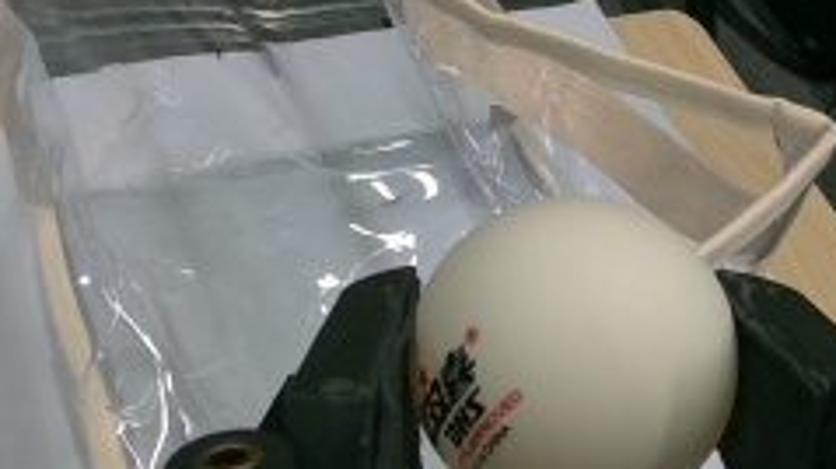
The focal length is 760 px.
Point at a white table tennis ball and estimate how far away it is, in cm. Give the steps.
Pixel: (571, 372)
Opposite edges: (414, 360), (736, 360)
Size in the image = 736 − 414 = 322 px
Real size ≈ 3.7 cm
Depth = focal length × real size / size in the image = 760 × 3.7 / 322 = 8.7 cm
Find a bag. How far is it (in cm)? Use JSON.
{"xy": [211, 138], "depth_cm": 37.6}
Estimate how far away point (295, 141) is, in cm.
38.8
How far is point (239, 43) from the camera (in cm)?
40.8
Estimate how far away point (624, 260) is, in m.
0.09
